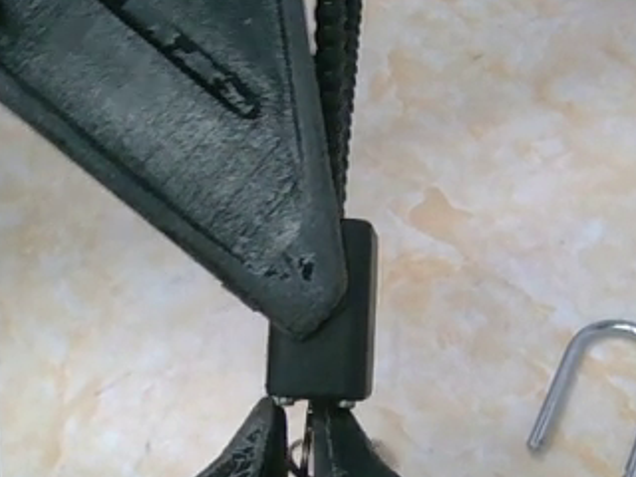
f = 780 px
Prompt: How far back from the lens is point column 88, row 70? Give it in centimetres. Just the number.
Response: 12.2

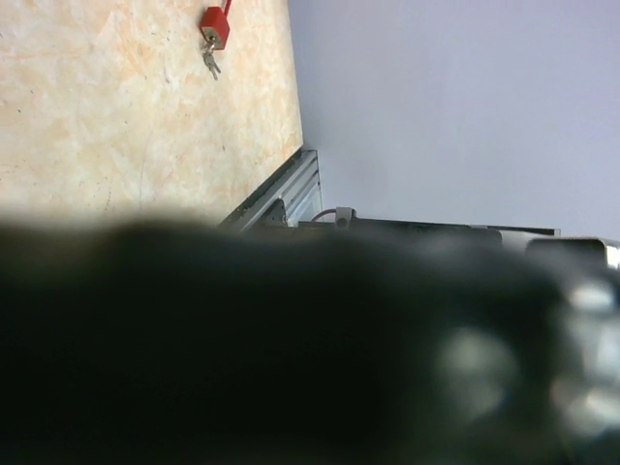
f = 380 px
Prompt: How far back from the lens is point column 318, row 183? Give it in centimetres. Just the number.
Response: 82.9

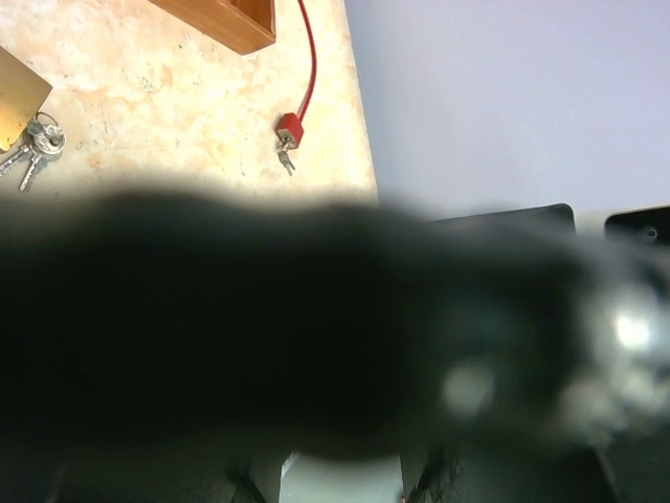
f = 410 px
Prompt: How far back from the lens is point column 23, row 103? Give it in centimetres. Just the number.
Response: 25.0

